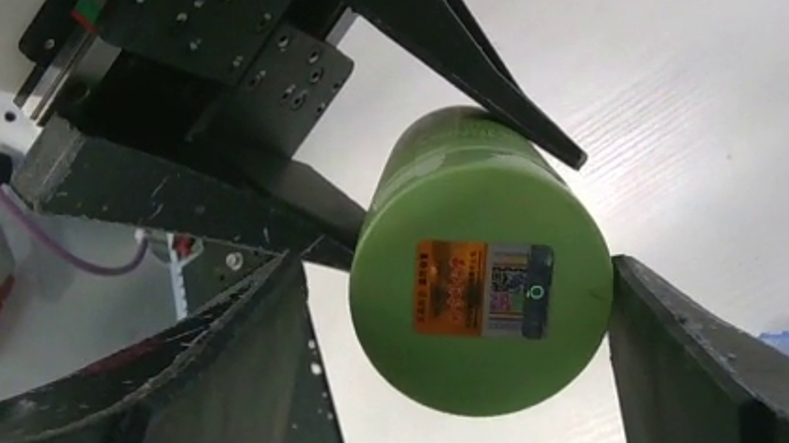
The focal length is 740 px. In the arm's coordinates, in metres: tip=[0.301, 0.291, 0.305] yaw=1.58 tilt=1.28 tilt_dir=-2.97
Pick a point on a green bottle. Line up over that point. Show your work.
Green bottle: at (481, 277)
Spot straight below the gripper: (456, 271)
Error right in the image ~ 0.011 m
Error up in the image ~ -0.004 m
Image right, in the arm's axes = (cos(yaw), sin(yaw)) = (cos(1.58), sin(1.58)) = (-0.009, 1.000)
Image up, in the arm's axes = (-sin(yaw), cos(yaw)) = (-1.000, -0.009)
Move = error right * image right + error up * image up = 0.011 * (-0.009, 1.000) + (-0.004) * (-1.000, -0.009) = (0.004, 0.011) m
Goal = tip + move = (0.301, 0.291) + (0.004, 0.011) = (0.305, 0.302) m
Distance to move = sqrt(0.004**2 + 0.011**2) = 0.012 m
Lined up already (within 0.02 m)? 0.012 < 0.02, so yes
